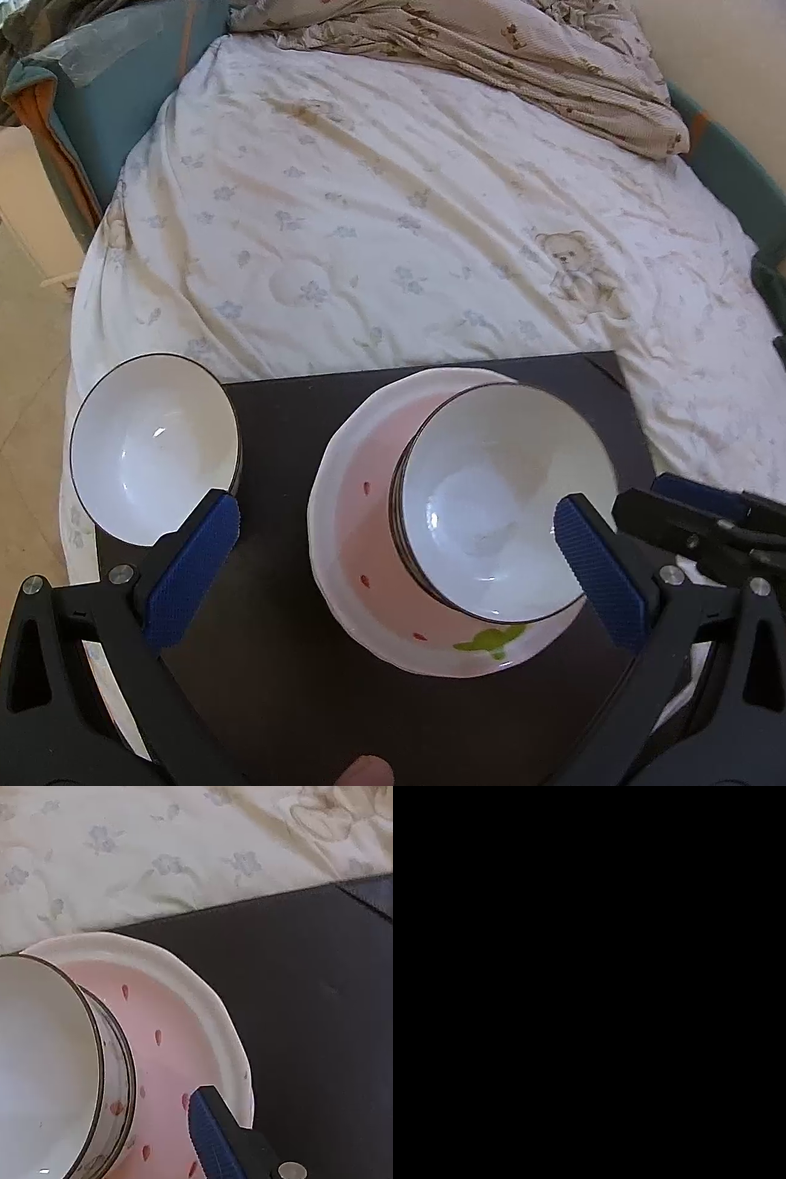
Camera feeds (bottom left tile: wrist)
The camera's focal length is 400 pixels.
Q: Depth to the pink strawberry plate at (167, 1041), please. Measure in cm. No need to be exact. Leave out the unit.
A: 22
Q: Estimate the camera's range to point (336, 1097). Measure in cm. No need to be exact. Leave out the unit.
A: 21
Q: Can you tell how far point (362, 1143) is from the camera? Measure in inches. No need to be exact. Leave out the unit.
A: 8
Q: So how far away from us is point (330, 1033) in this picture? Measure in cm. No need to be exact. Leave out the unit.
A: 22
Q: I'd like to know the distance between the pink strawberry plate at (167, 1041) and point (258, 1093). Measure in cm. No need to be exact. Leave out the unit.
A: 6
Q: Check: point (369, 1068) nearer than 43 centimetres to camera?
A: yes
